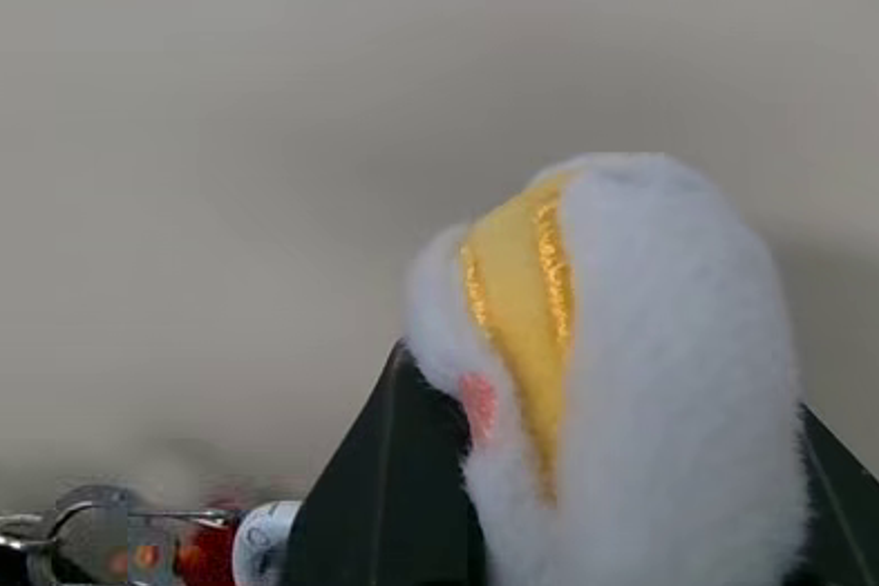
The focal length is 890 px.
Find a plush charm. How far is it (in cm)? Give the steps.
Pixel: (602, 325)
Endpoints: (470, 495), (796, 439)
Size in the image = sqrt((796 - 470)^2 + (495 - 439)^2) = 331 px
Actual size ≈ 2.4 cm
Depth = focal length * actual size / size in the image = 890 * 2.4 / 331 = 6.5 cm
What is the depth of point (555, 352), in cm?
6.6
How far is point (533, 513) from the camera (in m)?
0.06
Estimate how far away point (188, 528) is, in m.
0.11
